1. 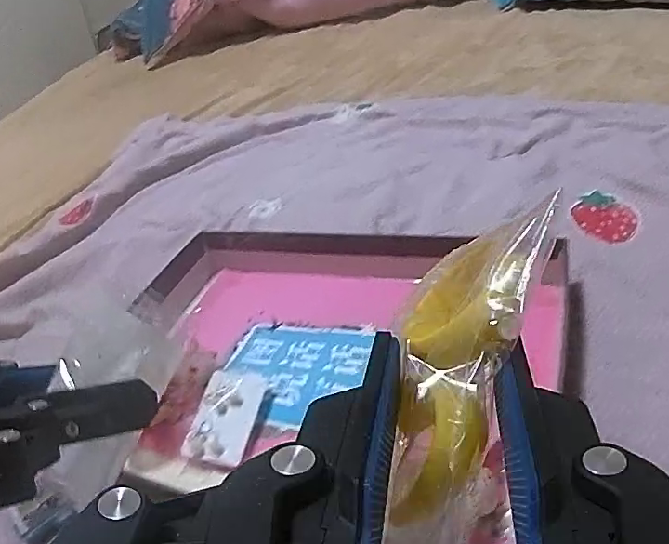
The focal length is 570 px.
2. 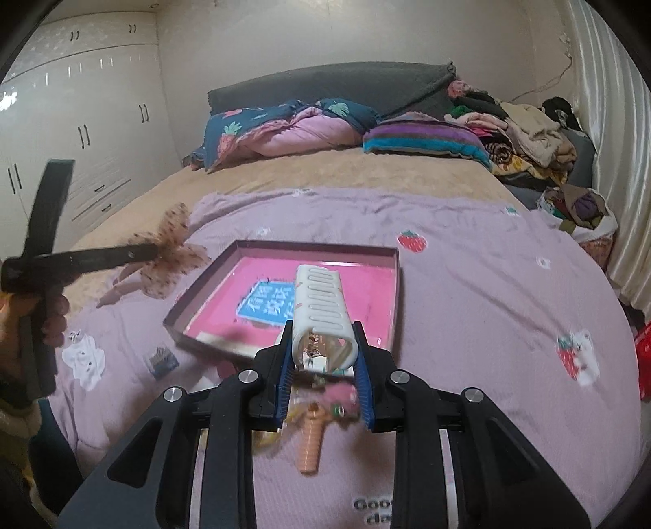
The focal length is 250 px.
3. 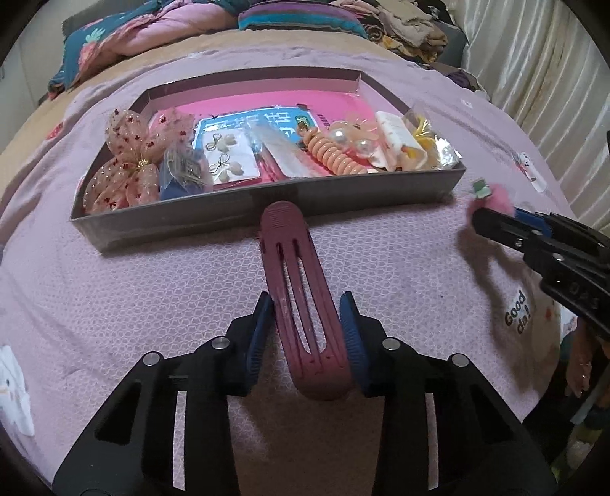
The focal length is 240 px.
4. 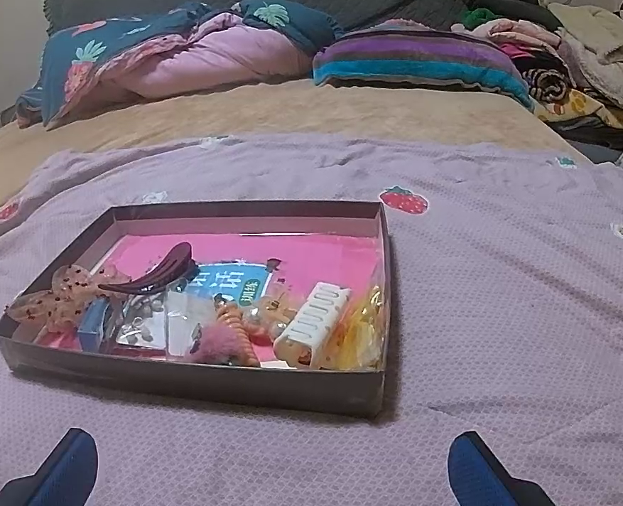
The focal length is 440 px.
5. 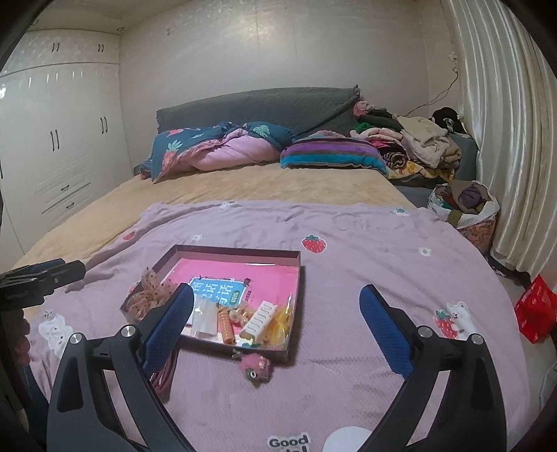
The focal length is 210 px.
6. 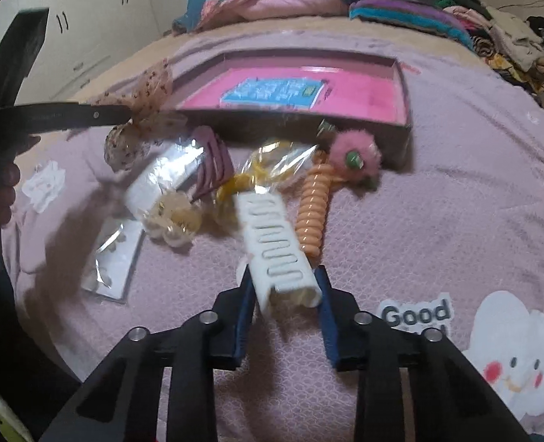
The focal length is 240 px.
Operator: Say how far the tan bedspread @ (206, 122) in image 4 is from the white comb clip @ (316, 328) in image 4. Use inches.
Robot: About 29.7 inches.
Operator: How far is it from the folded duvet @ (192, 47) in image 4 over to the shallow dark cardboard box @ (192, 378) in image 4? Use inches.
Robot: Roughly 50.4 inches.
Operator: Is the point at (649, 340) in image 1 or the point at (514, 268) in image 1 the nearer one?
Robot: The point at (514, 268) in image 1, I think.
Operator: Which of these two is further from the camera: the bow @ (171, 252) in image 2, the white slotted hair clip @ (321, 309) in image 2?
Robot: the bow
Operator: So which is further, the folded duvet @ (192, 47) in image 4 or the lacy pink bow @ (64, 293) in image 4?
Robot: That's the folded duvet.
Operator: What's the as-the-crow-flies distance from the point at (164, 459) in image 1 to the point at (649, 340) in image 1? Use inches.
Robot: The distance is about 12.1 inches.
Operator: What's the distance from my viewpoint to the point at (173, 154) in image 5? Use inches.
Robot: Its depth is about 47.3 inches.
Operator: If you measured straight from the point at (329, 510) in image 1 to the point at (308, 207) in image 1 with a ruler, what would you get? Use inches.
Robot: Approximately 18.2 inches.
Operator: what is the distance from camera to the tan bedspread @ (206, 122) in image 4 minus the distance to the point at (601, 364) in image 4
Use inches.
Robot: Close to 25.0 inches.
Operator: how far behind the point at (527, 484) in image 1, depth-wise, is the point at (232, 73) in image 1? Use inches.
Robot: Something like 39.5 inches.
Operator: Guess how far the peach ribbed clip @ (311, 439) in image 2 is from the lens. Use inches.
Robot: About 7.7 inches.
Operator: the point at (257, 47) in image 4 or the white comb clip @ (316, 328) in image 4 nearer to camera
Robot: Looks like the white comb clip @ (316, 328) in image 4.
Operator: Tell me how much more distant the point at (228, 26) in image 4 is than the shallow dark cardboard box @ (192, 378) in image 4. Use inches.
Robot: That's about 40.6 inches.
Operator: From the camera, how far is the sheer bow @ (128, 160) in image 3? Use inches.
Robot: It's about 5.4 inches away.
